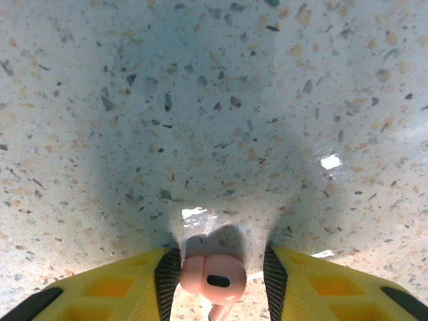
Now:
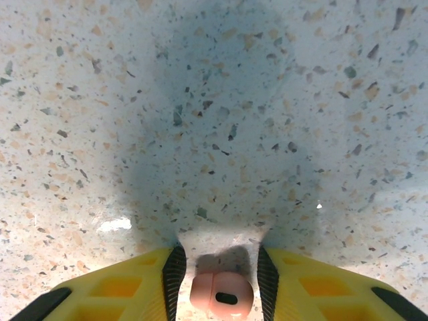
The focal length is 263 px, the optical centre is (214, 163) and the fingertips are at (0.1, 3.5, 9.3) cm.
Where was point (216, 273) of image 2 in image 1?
[206, 256]
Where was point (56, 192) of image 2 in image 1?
[19, 208]
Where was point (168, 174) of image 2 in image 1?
[118, 163]
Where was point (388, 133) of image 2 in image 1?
[337, 59]
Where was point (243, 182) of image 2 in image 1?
[196, 153]
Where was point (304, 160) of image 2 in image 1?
[253, 112]
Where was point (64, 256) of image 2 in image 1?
[50, 268]
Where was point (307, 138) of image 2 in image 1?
[248, 88]
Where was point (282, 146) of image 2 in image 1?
[224, 103]
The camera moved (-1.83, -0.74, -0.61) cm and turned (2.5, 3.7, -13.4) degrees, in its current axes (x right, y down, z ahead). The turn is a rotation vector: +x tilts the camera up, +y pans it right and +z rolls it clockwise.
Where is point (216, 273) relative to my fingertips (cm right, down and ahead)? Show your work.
Same point in image 1: (206, 256)
Lens distortion: small
Corrected for the turn = (206, 256) rotated by (-2.5, -3.7, 13.4) degrees = (166, 263)
Disparity in x = 166 - 216 = -50 px
Pixels from centre = 166 - 214 = -48 px
Depth = (focal length * move right - pixels from centre * move ahead) / disparity = (263 * (-1.83) - (-48) * (-0.61)) / (-50) = (-481.29 - 29.28) / (-50) = -510.57 / (-50) = 10.2 cm
Right of the camera = (x - centre x) * depth / focal length = (216 - 214) * 10.2 / 263 = 0.1 cm
Down from the camera = (y - centre y) * depth / focal length = (273 - 163) * 10.2 / 263 = 4.3 cm
From the fingertips = (right, down, depth) - fingertips = (0.1, 4.3, 10.2) - (0.1, 3.5, 9.3) = (0.0, 0.8, 0.9) cm
Between the fingers? maybe
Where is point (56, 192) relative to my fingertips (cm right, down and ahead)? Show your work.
Same point in image 1: (19, 208)
Lens distortion: small
Corrected for the turn = (19, 208) rotated by (-2.5, -3.7, 13.4) degrees = (-17, 171)
Disparity in x = -17 - 56 = -73 px
Pixels from centre = -17 - 214 = -231 px
Depth = (focal length * move right - pixels from centre * move ahead) / disparity = (263 * (-1.83) - (-231) * (-0.61)) / (-73) = (-481.29 - 140.91) / (-73) = -622.2 / (-73) = 8.5 cm
Right of the camera = (x - centre x) * depth / focal length = (56 - 214) * 8.5 / 263 = -5.1 cm
Down from the camera = (y - centre y) * depth / focal length = (192 - 163) * 8.5 / 263 = 0.9 cm
From the fingertips = (right, down, depth) - fingertips = (-5.1, 0.9, 8.5) - (0.1, 3.5, 9.3) = (-5.2, -2.6, -0.8) cm
Between the fingers? no
